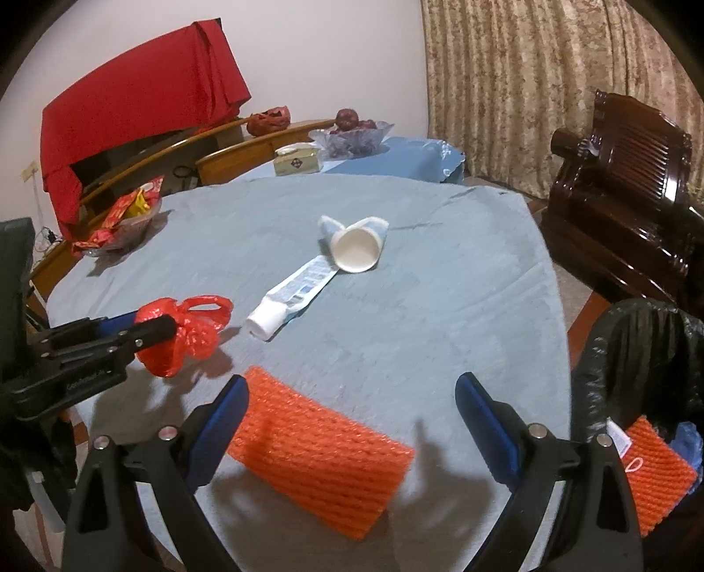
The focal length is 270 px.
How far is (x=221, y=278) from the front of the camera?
323 mm

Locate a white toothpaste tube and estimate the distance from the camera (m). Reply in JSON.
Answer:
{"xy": [290, 299], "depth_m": 0.255}

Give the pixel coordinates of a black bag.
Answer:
[637,352]

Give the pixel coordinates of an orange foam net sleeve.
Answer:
[320, 453]

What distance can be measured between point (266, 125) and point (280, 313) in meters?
1.402

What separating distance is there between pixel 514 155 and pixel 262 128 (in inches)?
71.00

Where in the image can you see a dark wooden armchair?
[624,175]

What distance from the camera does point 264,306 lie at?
23.7 cm

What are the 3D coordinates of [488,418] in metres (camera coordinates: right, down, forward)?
(0.047, 0.041, 0.079)

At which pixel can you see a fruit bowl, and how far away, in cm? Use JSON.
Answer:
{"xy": [352, 131], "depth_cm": 65.0}

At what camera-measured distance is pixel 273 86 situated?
131.0 cm

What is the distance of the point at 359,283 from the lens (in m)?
0.277

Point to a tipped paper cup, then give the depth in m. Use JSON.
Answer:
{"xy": [356, 248], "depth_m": 0.275}

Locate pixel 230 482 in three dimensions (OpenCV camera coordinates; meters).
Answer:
(-0.083, 0.124, 0.139)

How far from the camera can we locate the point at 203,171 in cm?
107.5

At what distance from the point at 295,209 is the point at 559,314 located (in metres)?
0.426

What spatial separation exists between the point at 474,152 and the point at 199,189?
6.924ft

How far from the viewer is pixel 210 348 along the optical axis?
0.187 m

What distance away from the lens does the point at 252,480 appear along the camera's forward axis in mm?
141

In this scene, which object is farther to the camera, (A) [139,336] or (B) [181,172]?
(B) [181,172]

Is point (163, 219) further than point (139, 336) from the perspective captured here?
Yes

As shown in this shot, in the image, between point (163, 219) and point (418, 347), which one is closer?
point (418, 347)

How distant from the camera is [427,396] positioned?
0.176m
